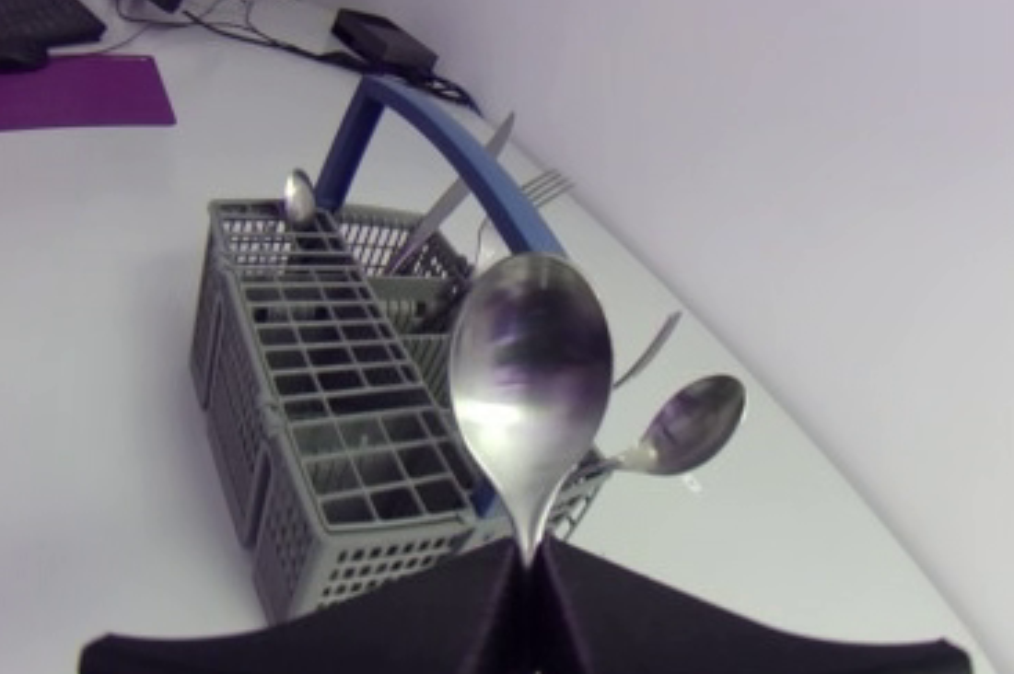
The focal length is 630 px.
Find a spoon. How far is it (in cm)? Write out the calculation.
Pixel: (534, 330)
Endpoints: (454, 410), (603, 410)
Size in pixels = 603 - 454 = 149 px
True size ≈ 2.5 cm
Distance = focal length · true size / size in pixels = 630 · 2.5 / 149 = 10.6 cm
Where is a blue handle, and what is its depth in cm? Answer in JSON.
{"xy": [465, 164], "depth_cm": 23.4}
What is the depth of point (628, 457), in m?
0.297
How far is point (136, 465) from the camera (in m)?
0.300
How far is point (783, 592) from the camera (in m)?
0.479
